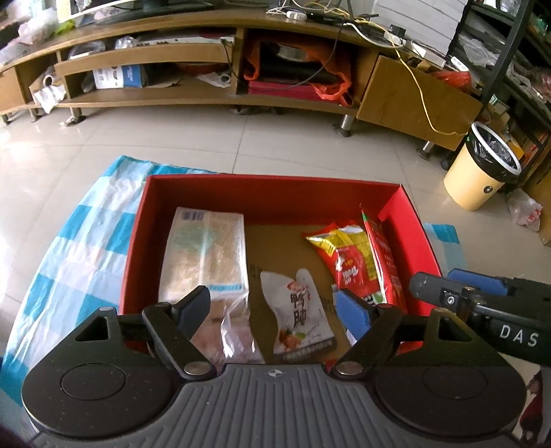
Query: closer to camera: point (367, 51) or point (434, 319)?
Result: point (434, 319)
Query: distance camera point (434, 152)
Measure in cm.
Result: approximately 94.9 centimeters
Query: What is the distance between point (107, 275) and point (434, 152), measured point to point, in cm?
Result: approximately 121.3 centimeters
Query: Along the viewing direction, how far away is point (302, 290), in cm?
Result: approximately 24.2 centimeters
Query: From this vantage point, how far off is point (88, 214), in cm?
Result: approximately 27.1 centimeters
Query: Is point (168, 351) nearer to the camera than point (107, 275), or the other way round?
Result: point (168, 351)
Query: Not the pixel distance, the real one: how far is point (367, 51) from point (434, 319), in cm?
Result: approximately 87.2 centimeters
